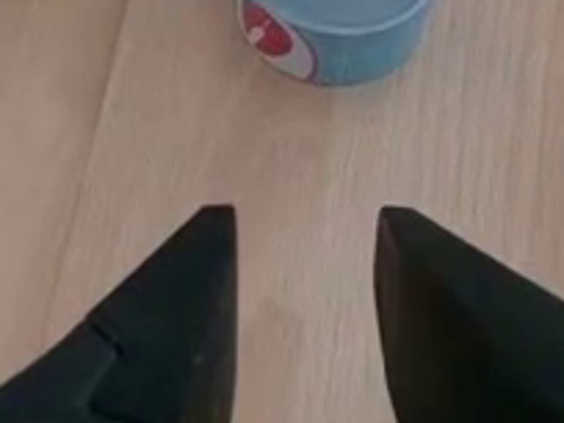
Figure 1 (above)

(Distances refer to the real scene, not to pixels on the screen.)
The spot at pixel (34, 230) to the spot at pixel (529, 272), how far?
Roughly 16.2 cm.
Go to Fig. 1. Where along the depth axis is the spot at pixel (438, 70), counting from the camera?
Approximately 28.5 cm.
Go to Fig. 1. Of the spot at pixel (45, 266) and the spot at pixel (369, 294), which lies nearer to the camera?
That's the spot at pixel (369, 294).
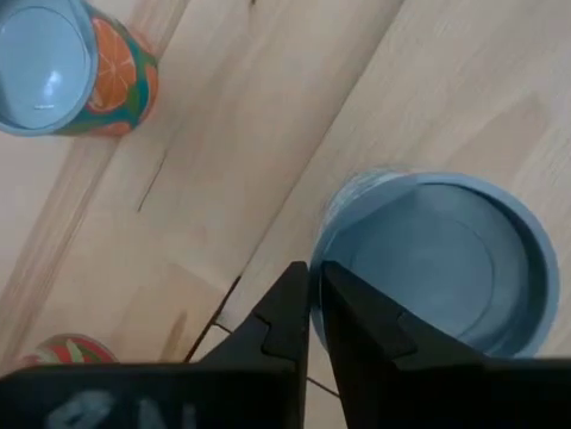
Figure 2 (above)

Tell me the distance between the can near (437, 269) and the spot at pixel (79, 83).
About 14.6 cm apart.
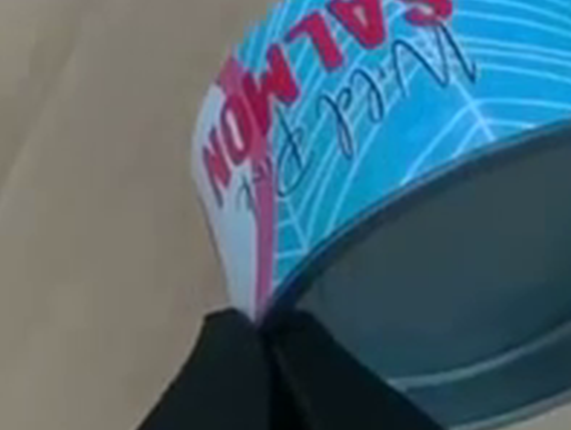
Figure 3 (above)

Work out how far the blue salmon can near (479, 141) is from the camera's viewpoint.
9.1 cm.
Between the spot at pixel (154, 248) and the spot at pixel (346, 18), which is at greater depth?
Farther: the spot at pixel (154, 248)
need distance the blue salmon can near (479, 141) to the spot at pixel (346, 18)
It comes to 2.2 cm.
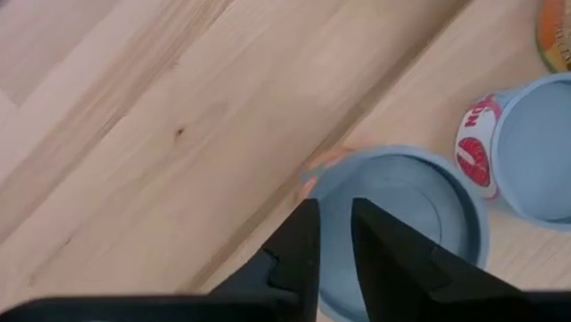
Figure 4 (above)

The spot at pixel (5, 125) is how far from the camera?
Depth: 21.9 cm.
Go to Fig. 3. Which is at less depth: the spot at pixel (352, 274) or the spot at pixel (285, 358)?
The spot at pixel (285, 358) is closer to the camera.
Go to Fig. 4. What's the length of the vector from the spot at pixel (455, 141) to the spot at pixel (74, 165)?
Roughly 20.9 cm in a straight line.
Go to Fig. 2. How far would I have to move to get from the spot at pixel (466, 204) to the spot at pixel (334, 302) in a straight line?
5.0 cm or so.
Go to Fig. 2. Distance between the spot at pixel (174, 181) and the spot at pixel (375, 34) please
About 12.7 cm.
